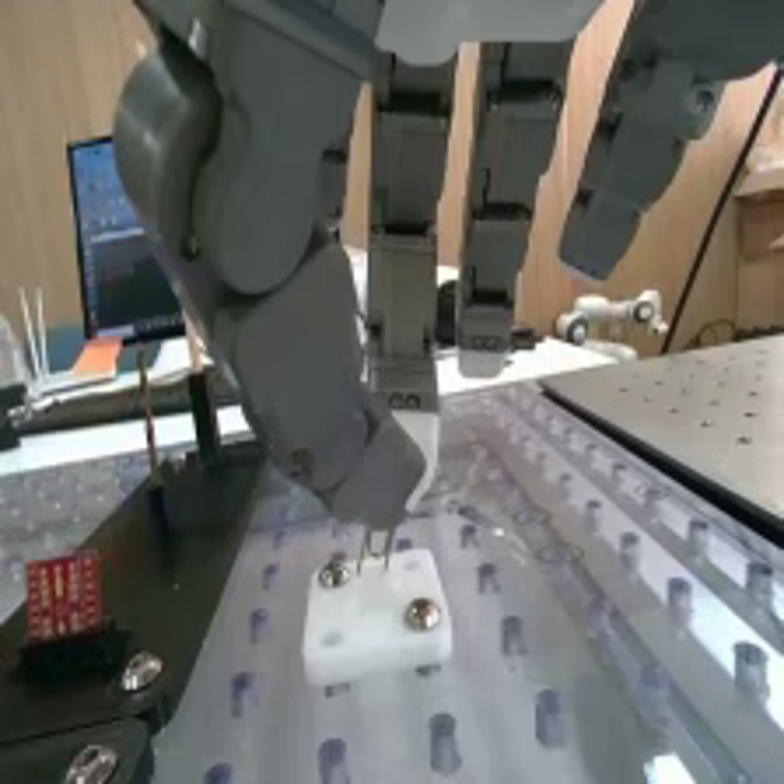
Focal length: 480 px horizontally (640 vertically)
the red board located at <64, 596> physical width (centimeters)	1.9
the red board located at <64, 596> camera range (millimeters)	135
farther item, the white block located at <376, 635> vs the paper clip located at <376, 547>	paper clip
